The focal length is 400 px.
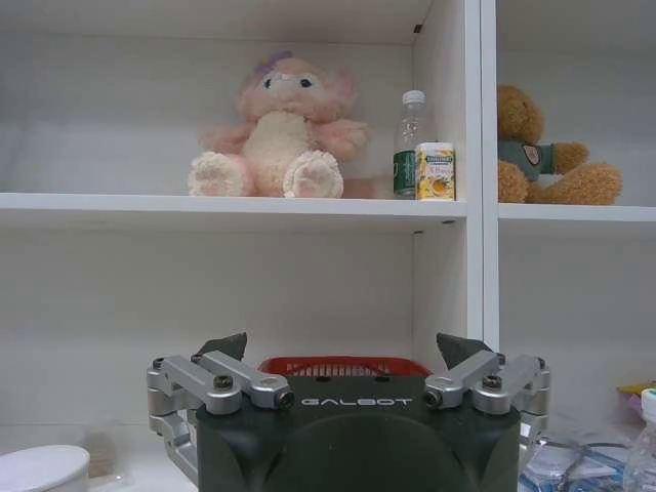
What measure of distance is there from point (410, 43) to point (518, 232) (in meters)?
0.380

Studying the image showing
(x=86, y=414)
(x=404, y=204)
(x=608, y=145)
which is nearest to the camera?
(x=404, y=204)

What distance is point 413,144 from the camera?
0.563 metres

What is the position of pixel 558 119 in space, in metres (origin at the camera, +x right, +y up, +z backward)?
(0.426, 0.237, -0.721)

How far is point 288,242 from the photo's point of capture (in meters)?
0.690

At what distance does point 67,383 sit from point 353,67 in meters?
0.730

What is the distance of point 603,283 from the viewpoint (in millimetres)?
713

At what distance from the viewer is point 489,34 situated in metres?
0.478

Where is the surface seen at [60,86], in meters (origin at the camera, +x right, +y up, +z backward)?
(-0.452, 0.282, -0.686)

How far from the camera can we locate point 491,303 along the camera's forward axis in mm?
462

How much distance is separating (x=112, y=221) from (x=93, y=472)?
320 mm

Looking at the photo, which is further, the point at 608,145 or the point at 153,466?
the point at 608,145

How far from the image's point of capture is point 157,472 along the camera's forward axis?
1.688 feet

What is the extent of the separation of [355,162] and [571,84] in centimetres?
42.6

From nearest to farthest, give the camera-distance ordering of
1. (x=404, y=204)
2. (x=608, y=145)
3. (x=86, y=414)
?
(x=404, y=204) < (x=86, y=414) < (x=608, y=145)

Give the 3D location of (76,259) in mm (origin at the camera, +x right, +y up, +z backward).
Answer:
(-416, -17, -673)

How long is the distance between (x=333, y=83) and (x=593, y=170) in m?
0.384

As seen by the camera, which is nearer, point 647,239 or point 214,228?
point 214,228

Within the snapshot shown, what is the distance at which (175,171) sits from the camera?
27.09 inches

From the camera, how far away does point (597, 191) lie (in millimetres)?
509

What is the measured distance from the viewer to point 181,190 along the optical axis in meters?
0.687

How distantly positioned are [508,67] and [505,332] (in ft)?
1.567
